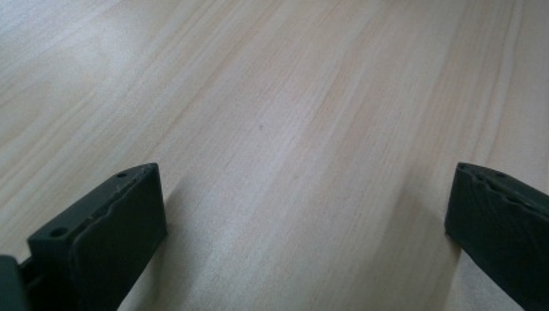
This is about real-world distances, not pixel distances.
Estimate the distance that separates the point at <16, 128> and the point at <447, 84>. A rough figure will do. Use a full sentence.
The actual distance between the point at <16, 128> and the point at <447, 84> is close to 7 inches.
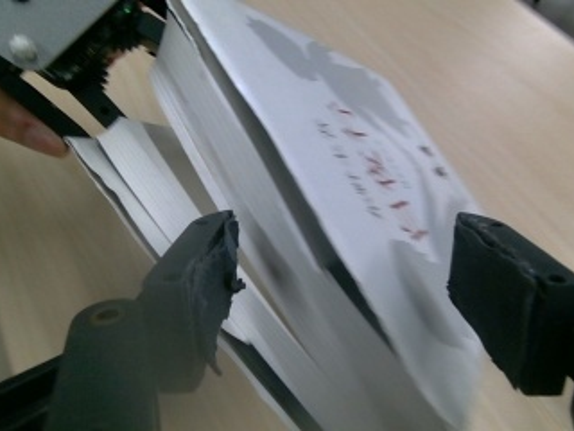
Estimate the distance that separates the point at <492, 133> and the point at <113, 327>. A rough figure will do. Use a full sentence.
The actual distance between the point at <492, 133> and the point at <113, 327> is close to 14 inches.
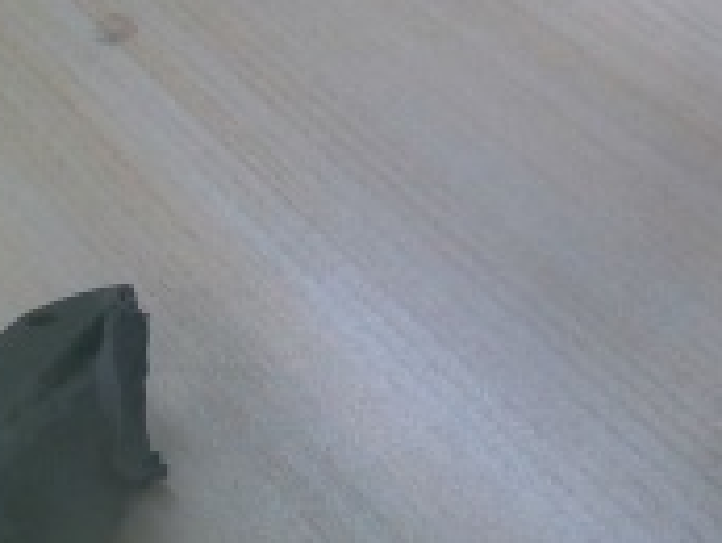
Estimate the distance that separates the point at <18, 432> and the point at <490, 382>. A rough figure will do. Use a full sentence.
The actual distance between the point at <18, 432> and the point at <490, 382> is close to 2 inches.
